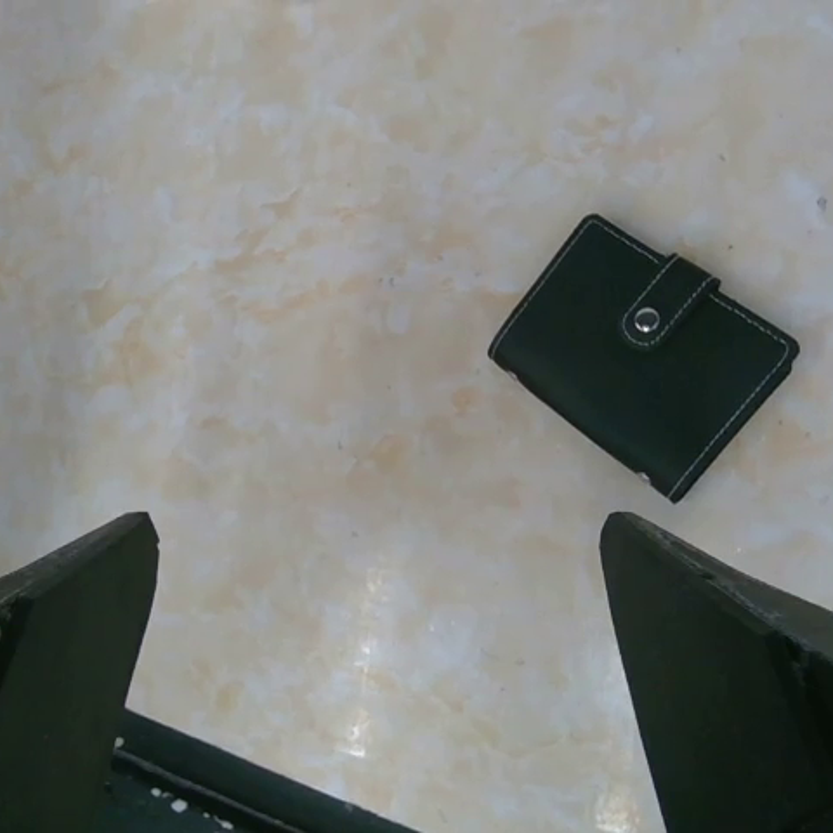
> lateral delta fingertips to the black card holder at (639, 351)
Give it in centimeters. Round it.
10 right
> Tell me the along-axis distance from the gripper's tips to the black card holder. Give it in centimeters. Round it.
14
